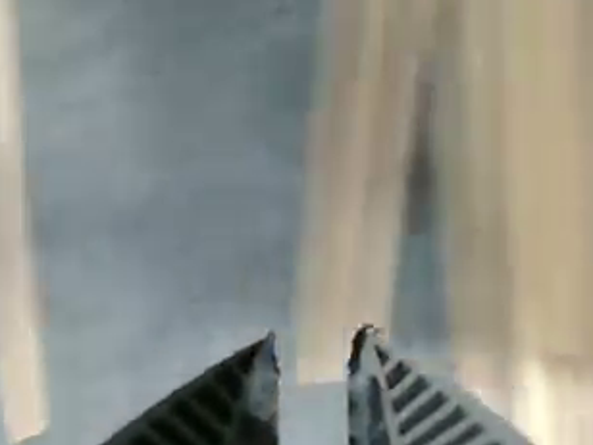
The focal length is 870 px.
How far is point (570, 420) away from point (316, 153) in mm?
94

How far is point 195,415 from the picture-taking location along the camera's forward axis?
0.370 ft

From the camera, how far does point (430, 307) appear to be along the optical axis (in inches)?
8.34

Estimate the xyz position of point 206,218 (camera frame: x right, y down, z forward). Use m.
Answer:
(-0.022, -0.001, 0.213)

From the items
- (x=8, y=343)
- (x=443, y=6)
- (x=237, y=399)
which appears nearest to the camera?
(x=237, y=399)

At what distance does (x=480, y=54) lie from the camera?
19.5cm

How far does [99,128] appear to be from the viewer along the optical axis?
211mm

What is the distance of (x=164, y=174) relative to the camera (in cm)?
21.2

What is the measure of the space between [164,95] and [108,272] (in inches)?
1.87

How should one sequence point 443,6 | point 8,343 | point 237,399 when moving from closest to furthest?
point 237,399
point 443,6
point 8,343

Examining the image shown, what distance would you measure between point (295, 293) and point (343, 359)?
0.021 m

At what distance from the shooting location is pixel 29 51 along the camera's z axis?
208 millimetres

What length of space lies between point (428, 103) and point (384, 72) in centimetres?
1.2

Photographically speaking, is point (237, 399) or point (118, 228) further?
point (118, 228)

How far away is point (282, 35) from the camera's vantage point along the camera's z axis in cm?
20.0

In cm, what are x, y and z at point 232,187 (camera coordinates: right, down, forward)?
(-1.6, -0.8, 21.0)

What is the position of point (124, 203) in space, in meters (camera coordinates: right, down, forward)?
(-0.042, -0.005, 0.215)

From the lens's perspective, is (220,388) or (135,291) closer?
(220,388)

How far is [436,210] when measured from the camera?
205 millimetres

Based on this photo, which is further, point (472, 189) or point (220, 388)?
point (472, 189)

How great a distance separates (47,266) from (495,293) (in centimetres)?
11.2

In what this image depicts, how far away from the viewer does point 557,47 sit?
19.6 cm

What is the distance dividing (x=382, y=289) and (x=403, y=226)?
0.017 meters
